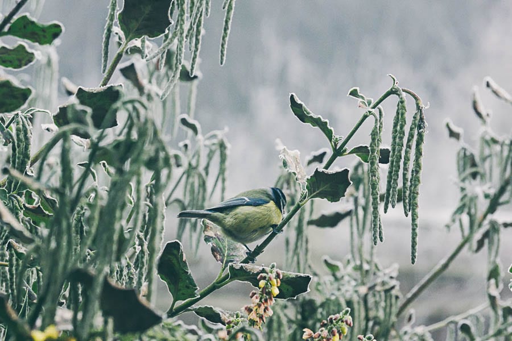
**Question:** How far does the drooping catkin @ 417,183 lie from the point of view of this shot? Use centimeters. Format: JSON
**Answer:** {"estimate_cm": 85.8}

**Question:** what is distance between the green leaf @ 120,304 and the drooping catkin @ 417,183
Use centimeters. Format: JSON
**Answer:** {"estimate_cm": 32.6}

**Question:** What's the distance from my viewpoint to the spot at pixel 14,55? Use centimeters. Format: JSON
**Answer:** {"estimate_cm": 87.5}

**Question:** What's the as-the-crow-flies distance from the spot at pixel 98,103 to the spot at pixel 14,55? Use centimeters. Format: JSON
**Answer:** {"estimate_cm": 10.1}

